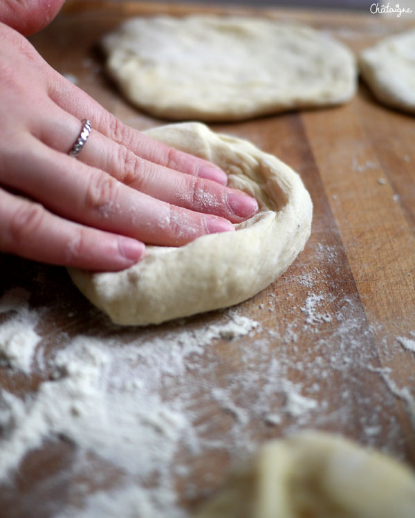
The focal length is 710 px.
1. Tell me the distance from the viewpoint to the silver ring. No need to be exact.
306 mm
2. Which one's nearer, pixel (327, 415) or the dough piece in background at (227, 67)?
pixel (327, 415)
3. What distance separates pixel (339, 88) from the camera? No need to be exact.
448 mm
